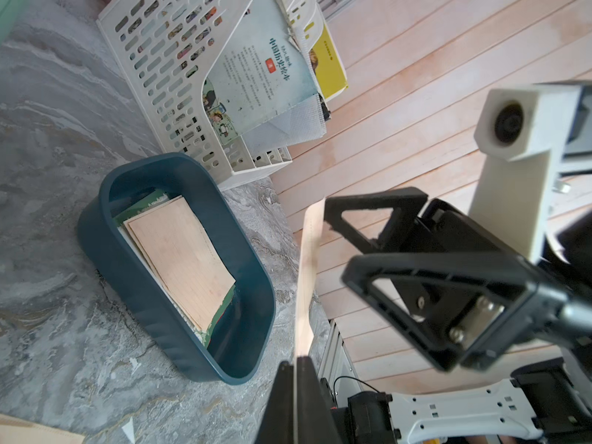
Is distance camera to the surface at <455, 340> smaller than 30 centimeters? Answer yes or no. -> yes
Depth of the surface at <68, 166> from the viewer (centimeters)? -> 24.5 centimeters
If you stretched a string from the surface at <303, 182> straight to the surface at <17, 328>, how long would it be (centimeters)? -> 59.8 centimeters
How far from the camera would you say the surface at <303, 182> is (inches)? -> 27.7 inches
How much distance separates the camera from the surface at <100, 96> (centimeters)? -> 30.3 centimeters
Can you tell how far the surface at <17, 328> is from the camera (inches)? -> 6.9 inches
